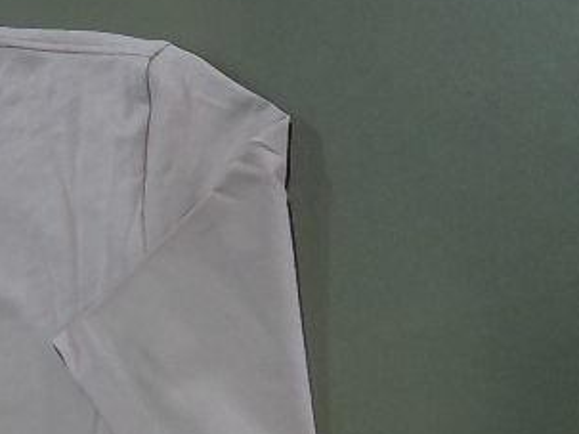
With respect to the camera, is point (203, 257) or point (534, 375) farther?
point (203, 257)

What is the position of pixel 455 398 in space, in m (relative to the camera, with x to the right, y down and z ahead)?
(0.061, 0.067, 0.329)

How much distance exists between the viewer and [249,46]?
39.0 cm

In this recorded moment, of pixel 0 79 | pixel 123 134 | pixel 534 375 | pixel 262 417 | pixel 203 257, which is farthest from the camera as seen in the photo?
pixel 0 79

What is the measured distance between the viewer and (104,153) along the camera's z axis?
0.410 meters

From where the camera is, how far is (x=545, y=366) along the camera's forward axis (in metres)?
0.319

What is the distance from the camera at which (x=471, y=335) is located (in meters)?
0.331

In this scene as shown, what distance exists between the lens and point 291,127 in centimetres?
37.6

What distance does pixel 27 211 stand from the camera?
1.381 feet

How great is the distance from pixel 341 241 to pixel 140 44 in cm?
13.9

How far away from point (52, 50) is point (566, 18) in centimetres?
24.4

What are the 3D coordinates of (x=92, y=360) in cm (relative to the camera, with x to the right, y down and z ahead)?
(-8.5, 6.2, 39.2)

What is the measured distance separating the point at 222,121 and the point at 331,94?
0.168 ft

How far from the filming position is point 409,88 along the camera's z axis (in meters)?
0.357

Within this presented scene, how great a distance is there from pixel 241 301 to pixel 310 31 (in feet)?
0.391

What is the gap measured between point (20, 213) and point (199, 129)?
9.9 cm

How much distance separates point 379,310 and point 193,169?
0.346 feet

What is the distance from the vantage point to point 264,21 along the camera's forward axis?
0.390 metres

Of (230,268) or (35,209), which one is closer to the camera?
(230,268)

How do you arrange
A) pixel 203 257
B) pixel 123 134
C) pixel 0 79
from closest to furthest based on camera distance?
pixel 203 257
pixel 123 134
pixel 0 79

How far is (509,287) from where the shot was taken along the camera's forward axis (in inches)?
12.93

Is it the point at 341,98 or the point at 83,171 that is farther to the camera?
the point at 83,171

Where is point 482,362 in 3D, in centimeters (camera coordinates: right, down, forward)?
(7.1, 5.3, 32.8)
